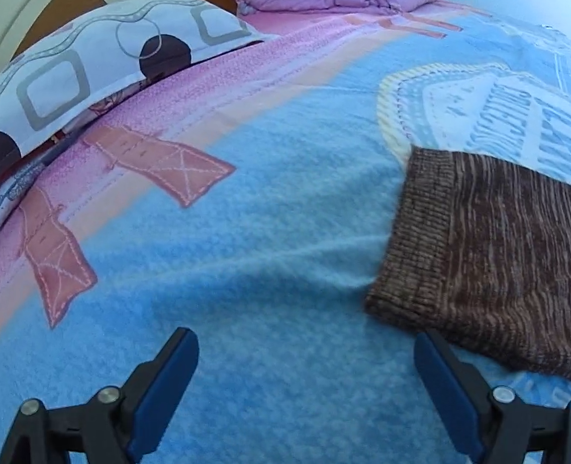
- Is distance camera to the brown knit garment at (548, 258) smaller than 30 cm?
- yes
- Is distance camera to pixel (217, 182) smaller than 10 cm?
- no
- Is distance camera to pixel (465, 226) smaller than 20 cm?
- yes
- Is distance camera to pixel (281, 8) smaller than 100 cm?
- yes
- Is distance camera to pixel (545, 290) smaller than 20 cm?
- yes
